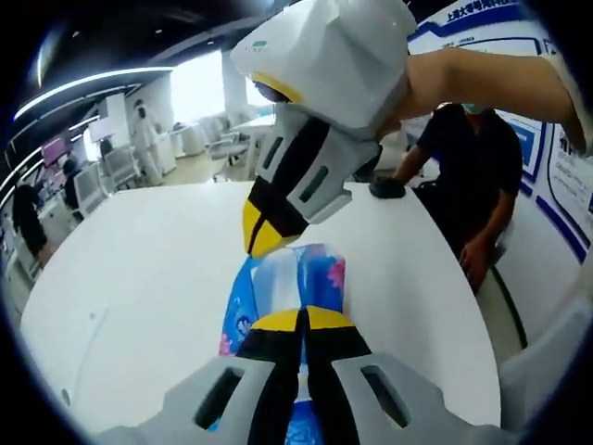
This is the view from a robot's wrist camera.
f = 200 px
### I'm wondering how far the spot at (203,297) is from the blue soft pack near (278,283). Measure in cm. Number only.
14.0

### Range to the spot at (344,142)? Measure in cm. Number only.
10.2

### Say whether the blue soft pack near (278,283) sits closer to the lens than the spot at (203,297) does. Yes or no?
Yes.

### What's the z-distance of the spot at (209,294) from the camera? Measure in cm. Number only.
22.5

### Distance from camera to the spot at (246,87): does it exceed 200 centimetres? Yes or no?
Yes.

